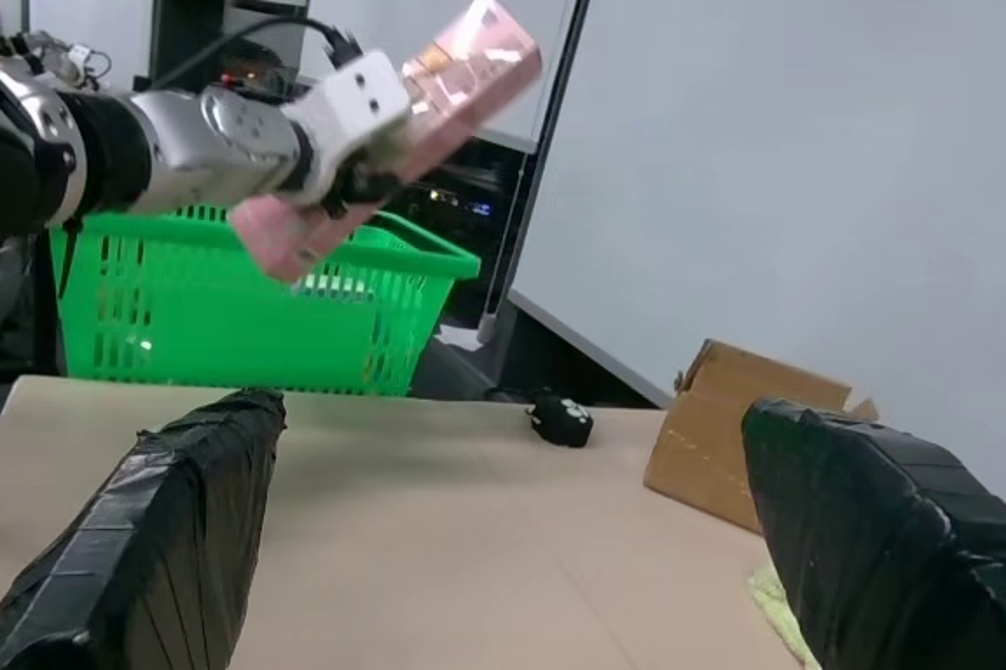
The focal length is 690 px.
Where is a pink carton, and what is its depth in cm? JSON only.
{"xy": [479, 63], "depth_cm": 43.3}
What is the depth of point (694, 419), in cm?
59.0
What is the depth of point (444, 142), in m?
0.443
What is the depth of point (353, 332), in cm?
65.4
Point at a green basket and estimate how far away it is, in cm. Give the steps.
Pixel: (170, 302)
Edges: (67, 287), (441, 307)
Size in pixels = √((441 - 67)² + (307 - 287)²) = 375 px
True size ≈ 32.7 cm
Depth = focal length · true size / size in pixels = 690 · 32.7 / 375 = 60.2 cm
